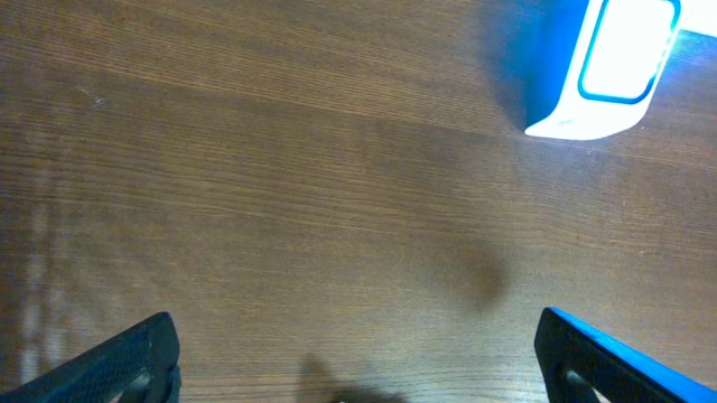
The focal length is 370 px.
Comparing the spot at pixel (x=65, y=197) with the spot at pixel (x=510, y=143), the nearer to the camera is the spot at pixel (x=65, y=197).
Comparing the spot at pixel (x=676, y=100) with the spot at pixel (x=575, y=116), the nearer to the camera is the spot at pixel (x=575, y=116).
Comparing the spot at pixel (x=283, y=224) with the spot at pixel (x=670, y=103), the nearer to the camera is the spot at pixel (x=283, y=224).
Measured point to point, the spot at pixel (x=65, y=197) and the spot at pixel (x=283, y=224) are 17.3 centimeters apart.
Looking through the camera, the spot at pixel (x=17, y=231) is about 28.2 centimeters away.
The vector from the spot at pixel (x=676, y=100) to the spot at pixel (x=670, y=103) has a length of 0.8 centimeters.
